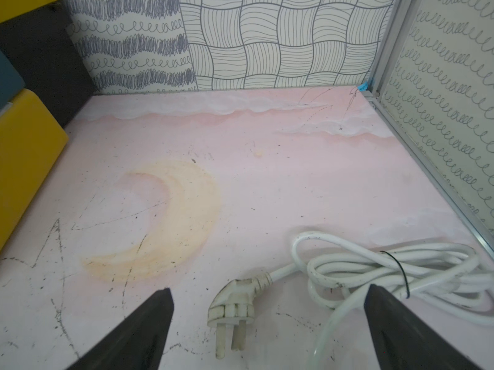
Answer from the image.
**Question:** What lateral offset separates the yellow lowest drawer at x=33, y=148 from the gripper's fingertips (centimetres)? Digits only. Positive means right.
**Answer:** -27.6

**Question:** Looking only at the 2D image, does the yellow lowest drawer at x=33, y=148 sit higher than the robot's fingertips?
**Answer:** Yes.

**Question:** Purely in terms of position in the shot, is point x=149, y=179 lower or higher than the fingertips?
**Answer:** Higher.

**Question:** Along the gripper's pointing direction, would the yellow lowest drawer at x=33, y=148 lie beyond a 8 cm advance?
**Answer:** Yes.

